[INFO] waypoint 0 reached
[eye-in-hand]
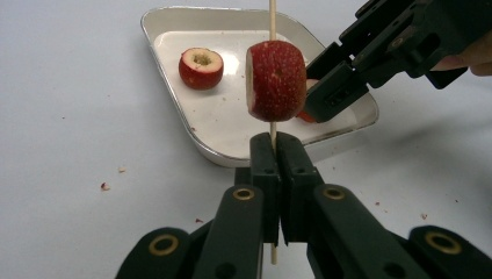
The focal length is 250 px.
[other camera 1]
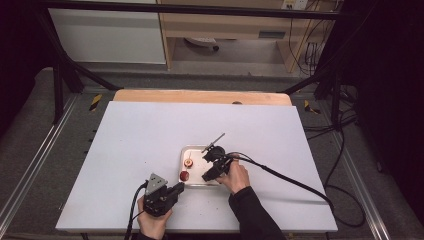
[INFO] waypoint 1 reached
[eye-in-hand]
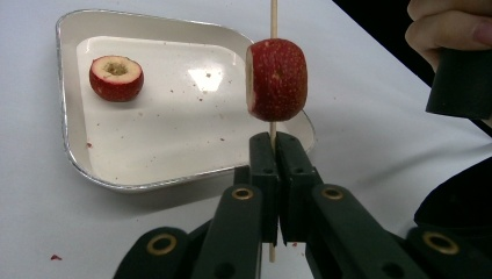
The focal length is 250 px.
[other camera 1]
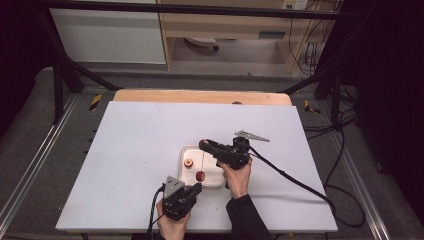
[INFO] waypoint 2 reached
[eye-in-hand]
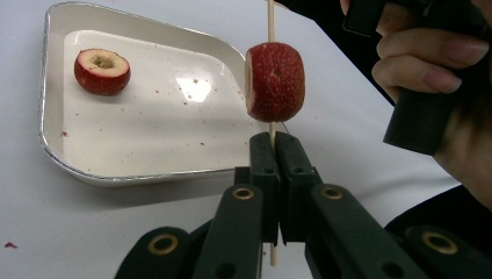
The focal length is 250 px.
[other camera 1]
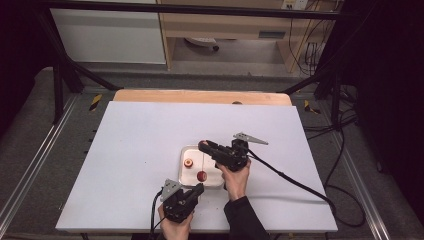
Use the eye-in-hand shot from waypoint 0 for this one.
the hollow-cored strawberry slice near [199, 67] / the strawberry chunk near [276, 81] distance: 9 centimetres.
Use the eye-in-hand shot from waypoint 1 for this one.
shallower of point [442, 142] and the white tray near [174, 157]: The white tray near [174, 157].
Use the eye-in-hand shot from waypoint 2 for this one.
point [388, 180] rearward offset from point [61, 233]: 16 centimetres.
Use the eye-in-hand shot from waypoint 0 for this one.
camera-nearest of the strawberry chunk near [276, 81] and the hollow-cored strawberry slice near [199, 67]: The strawberry chunk.
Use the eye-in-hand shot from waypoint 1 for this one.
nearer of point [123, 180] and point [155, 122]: Point [123, 180].
